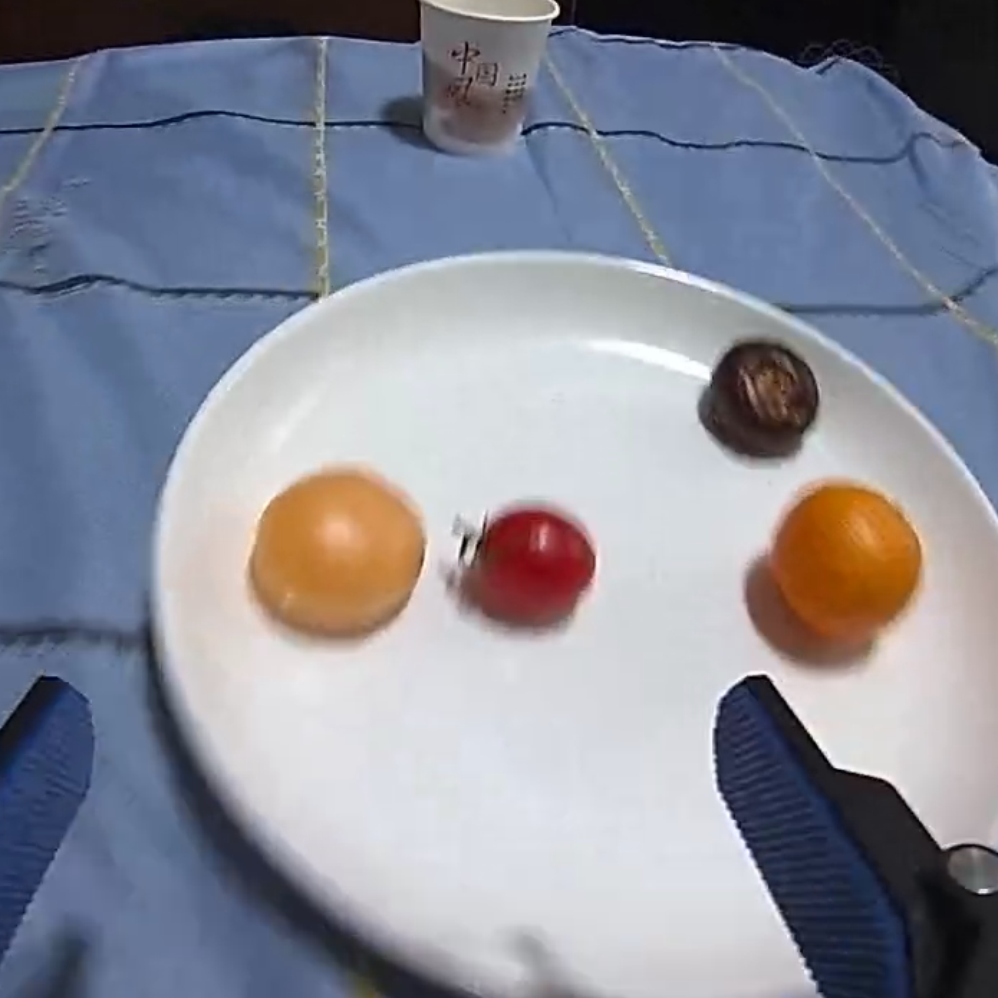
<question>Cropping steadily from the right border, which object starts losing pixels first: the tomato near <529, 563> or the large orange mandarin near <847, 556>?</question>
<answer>The large orange mandarin.</answer>
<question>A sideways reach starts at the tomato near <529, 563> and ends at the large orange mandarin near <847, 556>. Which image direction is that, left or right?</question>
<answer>Right.</answer>
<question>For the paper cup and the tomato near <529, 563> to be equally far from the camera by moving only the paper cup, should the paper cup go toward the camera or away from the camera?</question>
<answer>Toward the camera.</answer>
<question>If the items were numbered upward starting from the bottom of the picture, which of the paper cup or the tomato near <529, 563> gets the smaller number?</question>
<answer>The tomato.</answer>
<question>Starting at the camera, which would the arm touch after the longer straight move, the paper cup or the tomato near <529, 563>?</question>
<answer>The paper cup.</answer>
